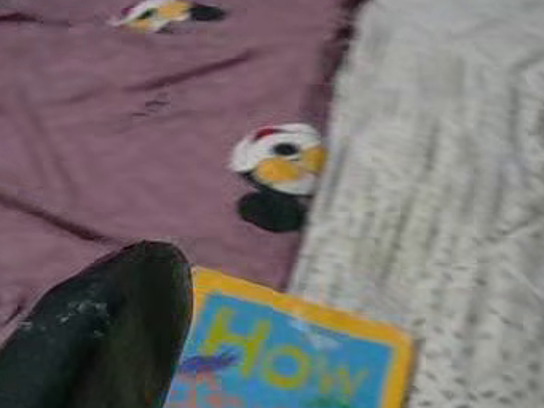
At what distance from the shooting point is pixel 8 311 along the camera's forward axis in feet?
1.391

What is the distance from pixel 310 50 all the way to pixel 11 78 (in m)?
0.309

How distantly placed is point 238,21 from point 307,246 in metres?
0.352

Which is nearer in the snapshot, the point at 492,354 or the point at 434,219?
the point at 492,354

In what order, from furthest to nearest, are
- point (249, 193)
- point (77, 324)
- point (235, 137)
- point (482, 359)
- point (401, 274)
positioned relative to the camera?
1. point (235, 137)
2. point (249, 193)
3. point (401, 274)
4. point (482, 359)
5. point (77, 324)

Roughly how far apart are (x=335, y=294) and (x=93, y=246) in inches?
7.09

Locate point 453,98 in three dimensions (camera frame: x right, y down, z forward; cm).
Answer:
(18.4, -10.7, 64.6)

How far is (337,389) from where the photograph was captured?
40.3 cm

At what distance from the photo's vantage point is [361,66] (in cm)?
71.2

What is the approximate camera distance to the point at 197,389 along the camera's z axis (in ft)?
1.308

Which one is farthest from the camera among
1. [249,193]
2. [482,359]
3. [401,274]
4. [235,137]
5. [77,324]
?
[235,137]

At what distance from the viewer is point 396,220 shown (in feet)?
1.728

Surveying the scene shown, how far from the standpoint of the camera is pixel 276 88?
644 millimetres

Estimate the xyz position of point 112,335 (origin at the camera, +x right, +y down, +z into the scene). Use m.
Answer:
(-0.017, 0.015, 0.073)

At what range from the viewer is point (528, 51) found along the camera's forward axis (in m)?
0.698

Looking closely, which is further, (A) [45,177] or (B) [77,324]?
(A) [45,177]

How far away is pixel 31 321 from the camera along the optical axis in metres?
0.072

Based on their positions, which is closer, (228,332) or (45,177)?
(228,332)

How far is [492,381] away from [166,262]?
36.0cm

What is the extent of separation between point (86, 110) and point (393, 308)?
365mm

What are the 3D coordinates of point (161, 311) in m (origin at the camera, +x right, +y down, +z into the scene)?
(-0.015, 0.015, 0.093)

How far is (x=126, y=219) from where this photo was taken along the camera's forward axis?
52.5cm

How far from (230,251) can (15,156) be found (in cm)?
23.7
